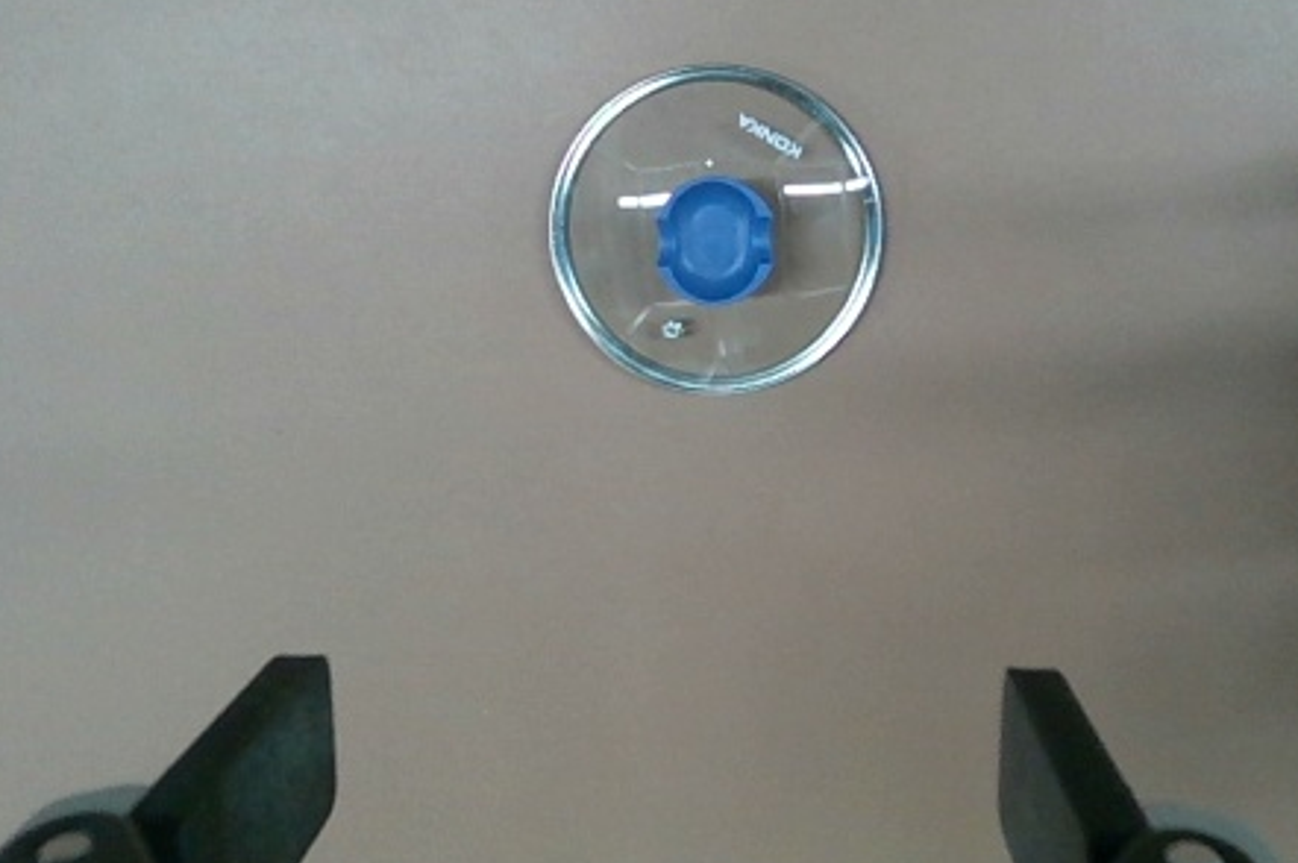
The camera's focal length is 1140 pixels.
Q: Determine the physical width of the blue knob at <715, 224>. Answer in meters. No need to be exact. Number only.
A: 0.05
